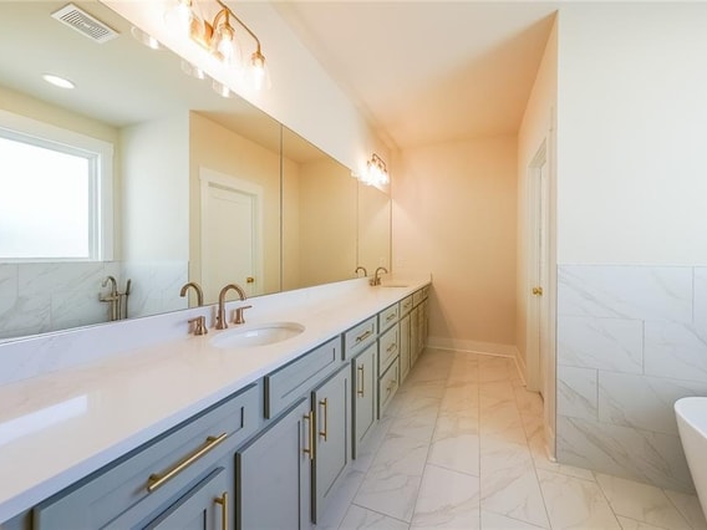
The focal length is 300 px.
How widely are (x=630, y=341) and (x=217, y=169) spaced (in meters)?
2.27

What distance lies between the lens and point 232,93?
145 cm

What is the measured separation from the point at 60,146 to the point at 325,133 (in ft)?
5.36

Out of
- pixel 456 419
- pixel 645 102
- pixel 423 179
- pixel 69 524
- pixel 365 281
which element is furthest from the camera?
pixel 423 179

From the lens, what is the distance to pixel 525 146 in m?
2.67

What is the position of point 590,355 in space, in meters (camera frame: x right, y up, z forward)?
(1.30, -0.49, 1.55)

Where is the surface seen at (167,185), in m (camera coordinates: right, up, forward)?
(-0.72, 0.31, 1.20)

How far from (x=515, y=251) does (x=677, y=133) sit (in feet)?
6.26

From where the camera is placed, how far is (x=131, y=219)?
1.08m

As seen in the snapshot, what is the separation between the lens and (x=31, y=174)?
872mm

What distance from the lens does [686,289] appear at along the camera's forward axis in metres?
1.39

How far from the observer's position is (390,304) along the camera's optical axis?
2024mm

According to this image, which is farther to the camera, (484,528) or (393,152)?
(393,152)

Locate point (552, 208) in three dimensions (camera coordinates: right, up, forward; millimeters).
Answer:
(1189, 337, 1700)

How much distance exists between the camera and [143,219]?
3.65 feet

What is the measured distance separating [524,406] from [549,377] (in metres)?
0.64

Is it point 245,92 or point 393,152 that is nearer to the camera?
point 245,92

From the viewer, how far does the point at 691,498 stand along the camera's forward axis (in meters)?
1.35

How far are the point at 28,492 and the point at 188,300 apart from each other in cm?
89

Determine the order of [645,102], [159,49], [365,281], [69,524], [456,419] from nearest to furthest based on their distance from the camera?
[69,524], [159,49], [645,102], [456,419], [365,281]

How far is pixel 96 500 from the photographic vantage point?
1.77ft

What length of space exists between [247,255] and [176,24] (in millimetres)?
996

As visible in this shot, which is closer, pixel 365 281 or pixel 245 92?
pixel 245 92
